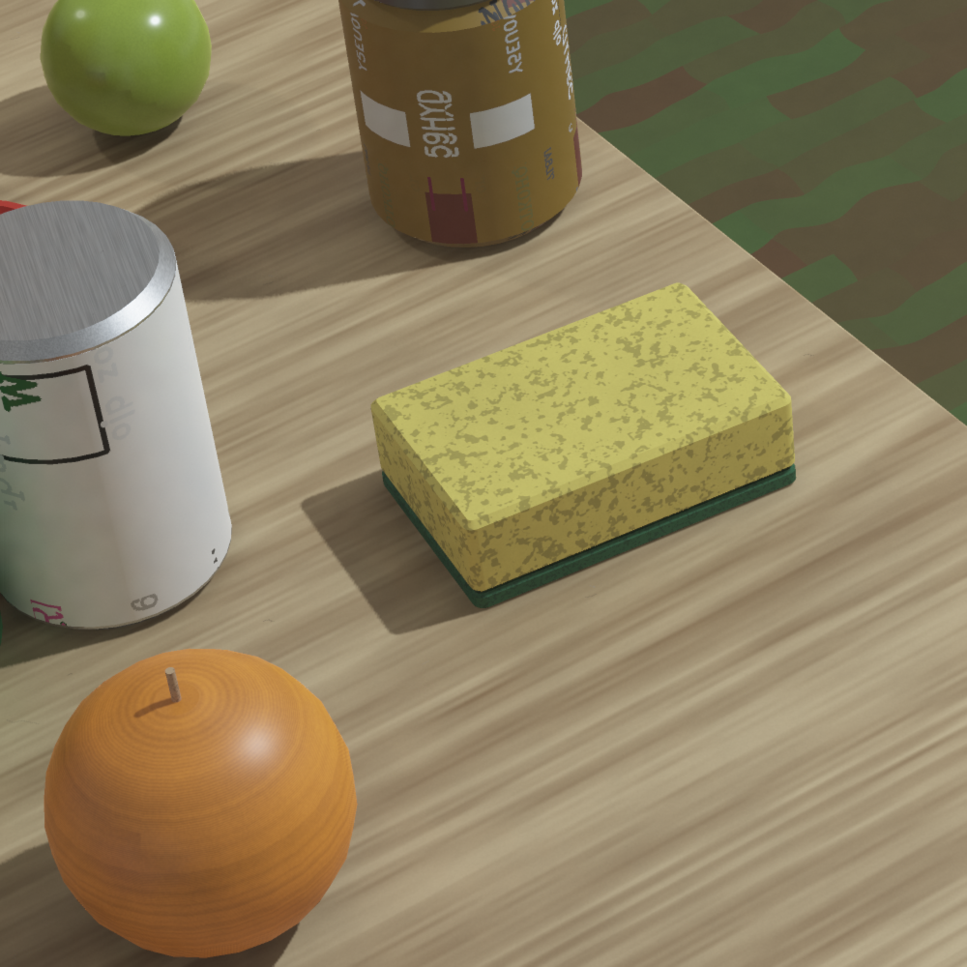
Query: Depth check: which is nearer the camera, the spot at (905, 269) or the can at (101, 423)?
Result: the can at (101, 423)
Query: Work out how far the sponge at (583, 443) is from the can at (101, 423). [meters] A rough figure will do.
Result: approx. 0.14 meters
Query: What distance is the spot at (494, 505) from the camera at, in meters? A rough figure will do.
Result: approx. 0.97 meters
